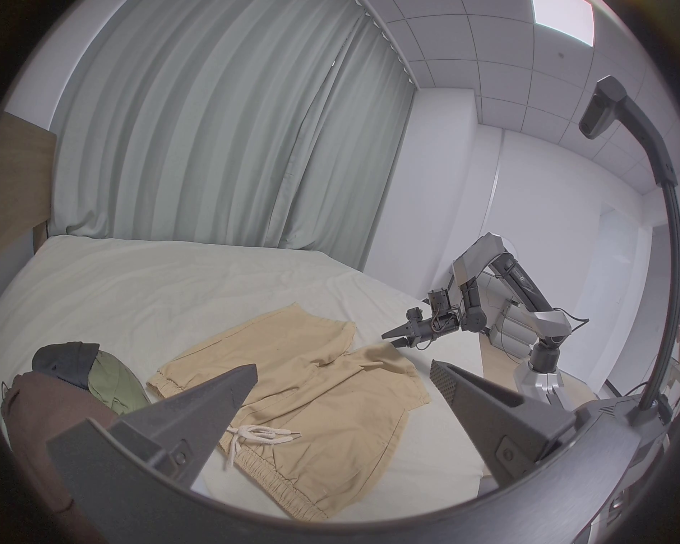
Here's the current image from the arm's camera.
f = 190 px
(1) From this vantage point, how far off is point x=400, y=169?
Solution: Estimated at 2095 mm.
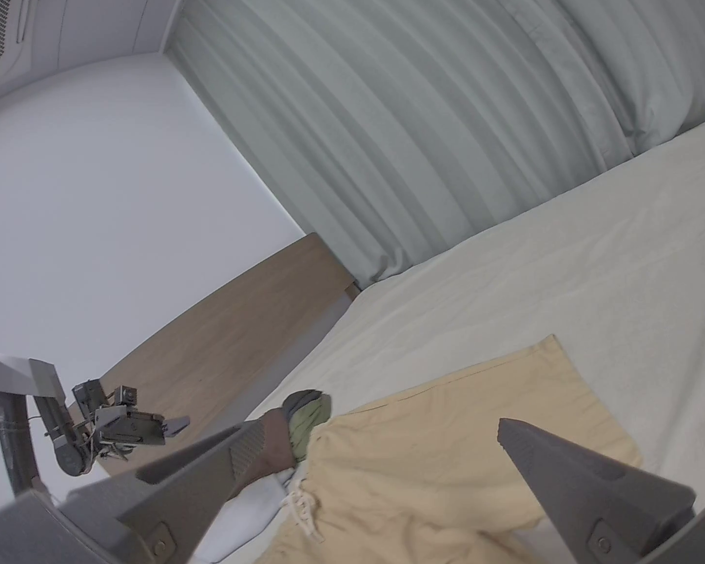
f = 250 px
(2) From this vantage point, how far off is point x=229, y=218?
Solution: Estimated at 1316 mm.
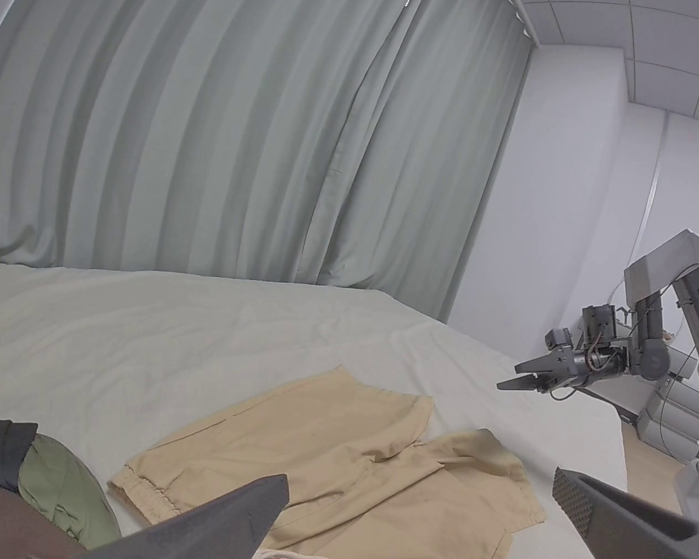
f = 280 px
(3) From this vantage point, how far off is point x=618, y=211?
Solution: Estimated at 1796 mm.
